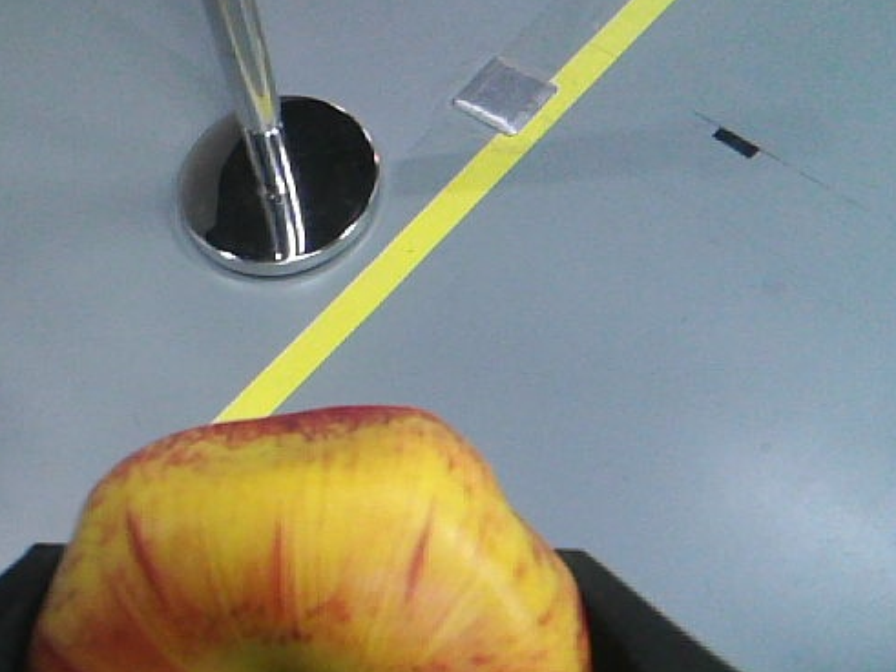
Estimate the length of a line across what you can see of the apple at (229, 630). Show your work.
True size: about 6.2 cm
Edge pixels: (33, 630), (584, 630)
Size in pixels = 584 - 33 = 551 px
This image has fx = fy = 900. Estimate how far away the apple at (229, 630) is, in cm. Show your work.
Distance = focal length * true size / size in pixels = 900 * 6.2 / 551 = 10.1 cm
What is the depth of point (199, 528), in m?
0.10
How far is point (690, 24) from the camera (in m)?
1.44
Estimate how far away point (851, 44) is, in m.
1.38
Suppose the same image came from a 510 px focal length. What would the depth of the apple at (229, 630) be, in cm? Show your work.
Distance = focal length * true size / size in pixels = 510 * 6.2 / 551 = 5.7 cm
